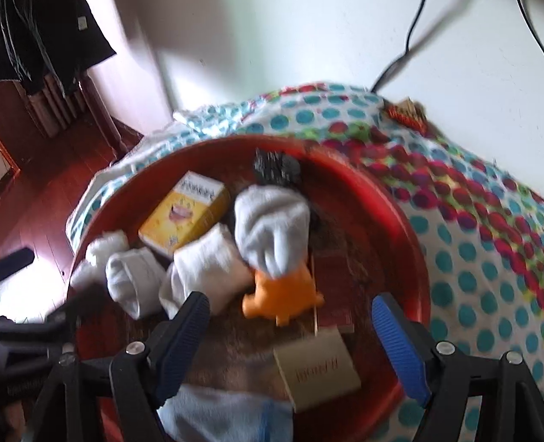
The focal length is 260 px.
**Question:** Next: depth of the black plastic bag at pixel (273, 169) minus depth of the spot at pixel (404, 434).
**Answer:** The black plastic bag at pixel (273, 169) is farther by 0.116 m.

**Question:** Next: depth of the dark red box at pixel (333, 282) minus depth of the tan carton at pixel (316, 372).
**Answer:** The dark red box at pixel (333, 282) is farther by 0.049 m.

**Question:** Next: depth of the spot at pixel (464, 134) minus depth of the spot at pixel (295, 363).
**Answer:** The spot at pixel (464, 134) is farther by 0.154 m.

**Question:** Next: depth of the spot at pixel (164, 15) minus depth of the orange toy at pixel (282, 291).
**Answer:** The spot at pixel (164, 15) is farther by 0.346 m.

**Question:** Next: depth of the spot at pixel (141, 131) minus depth of the grey-white sock at pixel (273, 222).
**Answer:** The spot at pixel (141, 131) is farther by 1.123 m.

